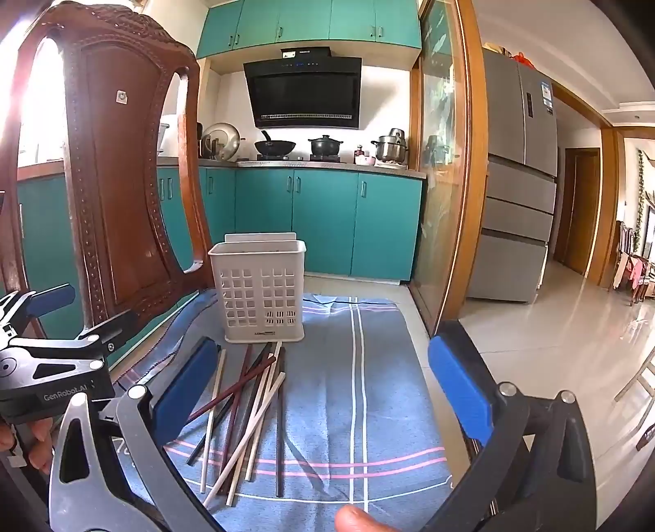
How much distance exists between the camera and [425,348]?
3.518 ft

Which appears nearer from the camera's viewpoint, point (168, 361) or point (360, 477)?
point (360, 477)

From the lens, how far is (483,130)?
968 mm

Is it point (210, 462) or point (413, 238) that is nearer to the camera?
point (210, 462)

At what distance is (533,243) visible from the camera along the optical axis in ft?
4.381

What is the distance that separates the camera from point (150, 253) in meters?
0.320

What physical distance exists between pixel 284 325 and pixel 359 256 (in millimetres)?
1349

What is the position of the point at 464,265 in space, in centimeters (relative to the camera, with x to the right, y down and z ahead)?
(73.4, 0.1, 118.5)

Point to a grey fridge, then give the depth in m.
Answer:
[520, 184], 1.233 m

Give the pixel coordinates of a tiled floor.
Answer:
(553, 327)

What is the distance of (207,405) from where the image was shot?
23.9 centimetres

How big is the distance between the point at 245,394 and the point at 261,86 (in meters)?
2.090

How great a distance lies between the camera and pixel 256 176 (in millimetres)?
1588

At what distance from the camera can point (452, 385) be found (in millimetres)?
81

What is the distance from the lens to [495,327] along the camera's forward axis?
1.234 metres

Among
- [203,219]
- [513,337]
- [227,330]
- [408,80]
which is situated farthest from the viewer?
[408,80]

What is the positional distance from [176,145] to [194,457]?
128.8cm

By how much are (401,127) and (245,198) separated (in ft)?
4.592

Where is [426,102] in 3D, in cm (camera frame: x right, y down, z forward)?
(74.9, -120.2, 145.9)
